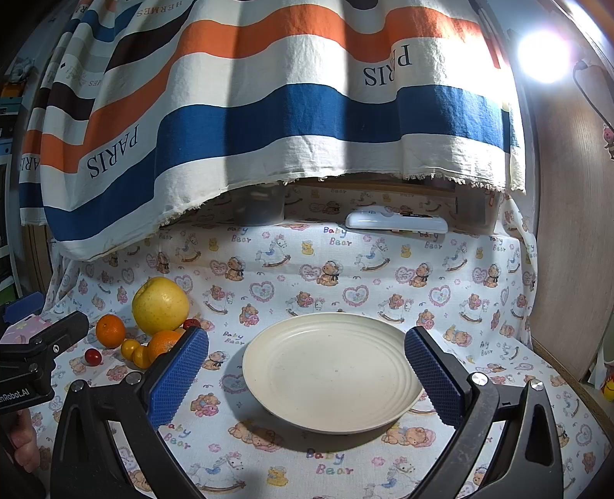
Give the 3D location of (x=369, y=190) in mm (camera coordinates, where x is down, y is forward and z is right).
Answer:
(-110, 420, 116)

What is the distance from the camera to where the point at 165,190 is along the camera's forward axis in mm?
202

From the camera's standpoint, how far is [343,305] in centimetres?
32.5

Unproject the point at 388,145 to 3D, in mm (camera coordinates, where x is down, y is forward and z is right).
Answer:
(-153, 310, 119)

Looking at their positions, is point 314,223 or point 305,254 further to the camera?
point 314,223

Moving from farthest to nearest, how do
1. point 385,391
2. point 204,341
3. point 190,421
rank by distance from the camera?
point 385,391, point 190,421, point 204,341

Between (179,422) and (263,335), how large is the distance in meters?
0.145

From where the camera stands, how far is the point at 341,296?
0.323m

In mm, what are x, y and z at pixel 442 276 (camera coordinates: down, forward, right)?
(37, 305, 198)

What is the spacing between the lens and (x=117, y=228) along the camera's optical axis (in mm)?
263

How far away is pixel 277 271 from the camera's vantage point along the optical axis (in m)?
0.320

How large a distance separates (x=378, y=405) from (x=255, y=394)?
11.4 cm

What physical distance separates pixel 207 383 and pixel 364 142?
37.1 cm

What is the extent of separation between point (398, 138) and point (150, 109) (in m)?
0.351

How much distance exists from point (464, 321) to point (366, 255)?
0.188 m

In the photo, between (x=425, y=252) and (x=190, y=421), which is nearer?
(x=190, y=421)

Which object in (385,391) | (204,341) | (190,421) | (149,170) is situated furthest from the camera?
(149,170)

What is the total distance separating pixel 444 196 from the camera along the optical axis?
0.400 metres

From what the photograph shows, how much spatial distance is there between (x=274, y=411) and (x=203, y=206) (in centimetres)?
38.3

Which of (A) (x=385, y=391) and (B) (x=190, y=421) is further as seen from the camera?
(A) (x=385, y=391)

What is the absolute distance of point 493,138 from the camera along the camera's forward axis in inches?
7.74

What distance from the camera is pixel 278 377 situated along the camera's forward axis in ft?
0.732

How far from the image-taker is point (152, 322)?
9.57 inches
